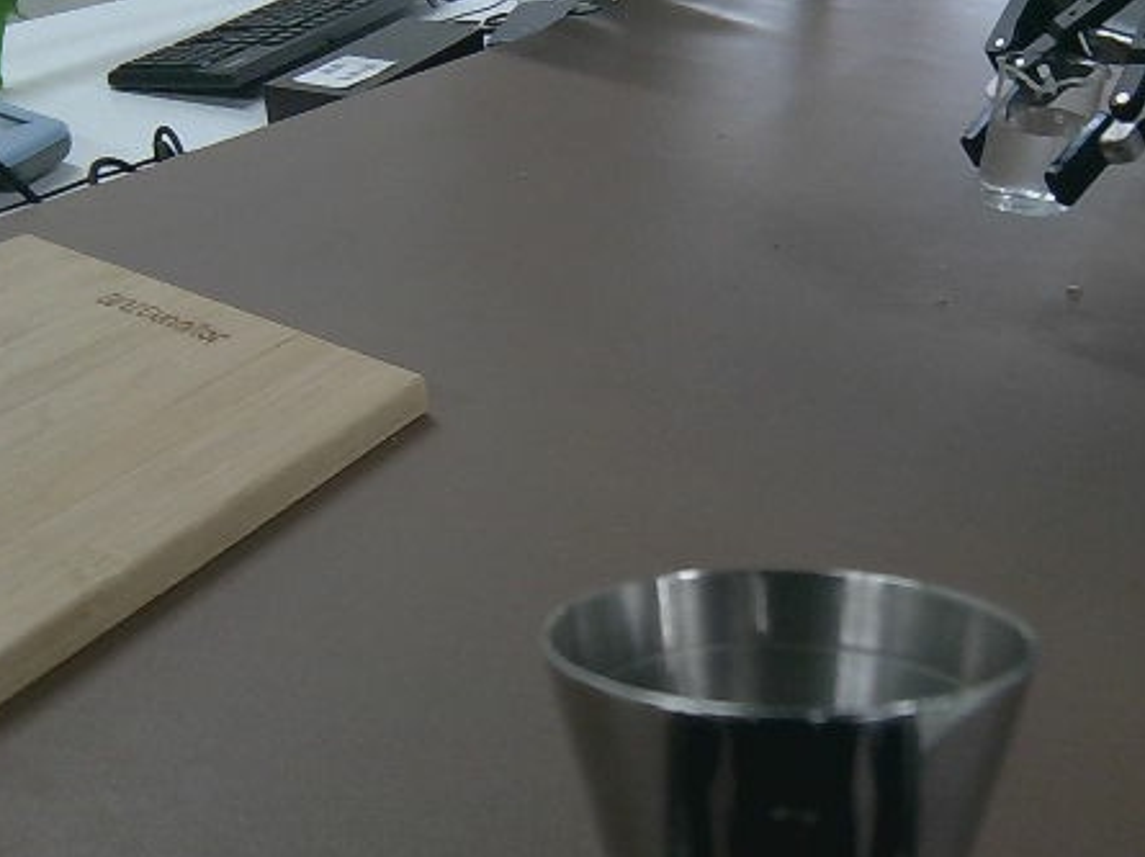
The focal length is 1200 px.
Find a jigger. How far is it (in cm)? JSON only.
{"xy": [788, 737], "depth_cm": 11.9}
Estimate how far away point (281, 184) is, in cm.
66.5
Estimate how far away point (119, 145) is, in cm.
97.2
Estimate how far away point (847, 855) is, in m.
0.122
